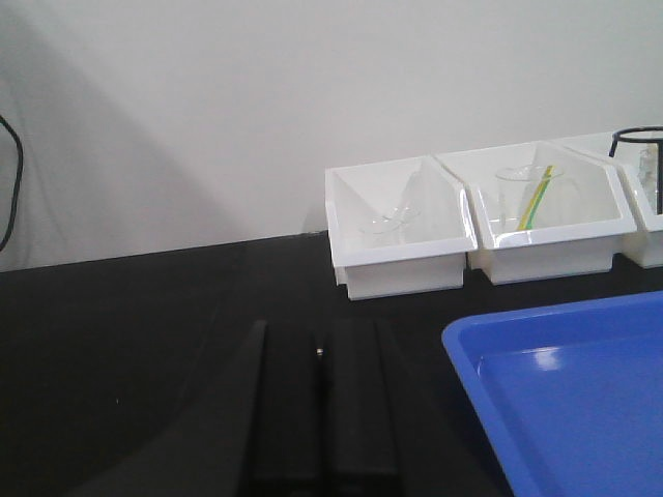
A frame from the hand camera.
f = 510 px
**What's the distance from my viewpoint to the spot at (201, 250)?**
80.9 centimeters

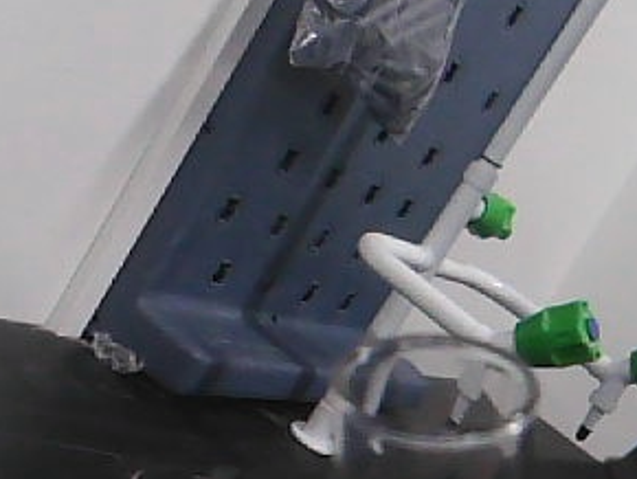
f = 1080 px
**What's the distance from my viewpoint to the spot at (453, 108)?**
102.4 centimeters

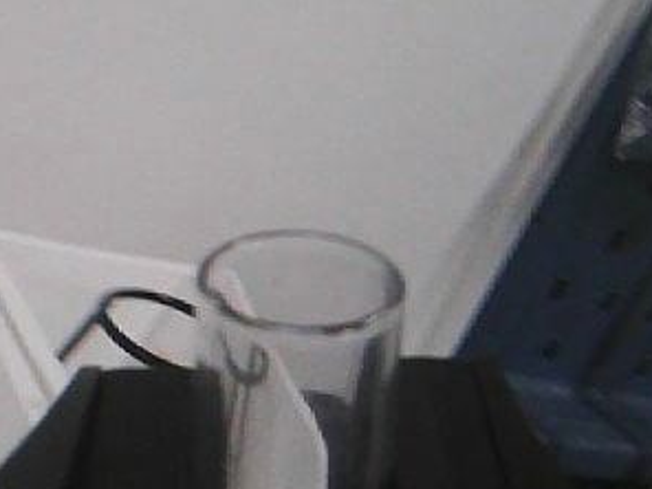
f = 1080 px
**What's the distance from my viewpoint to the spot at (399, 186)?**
80.3 centimeters

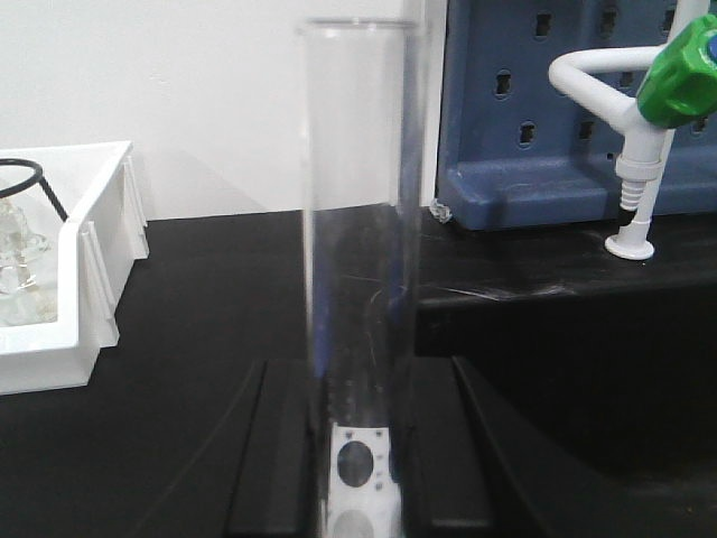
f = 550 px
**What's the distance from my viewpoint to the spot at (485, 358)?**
49.8 centimeters

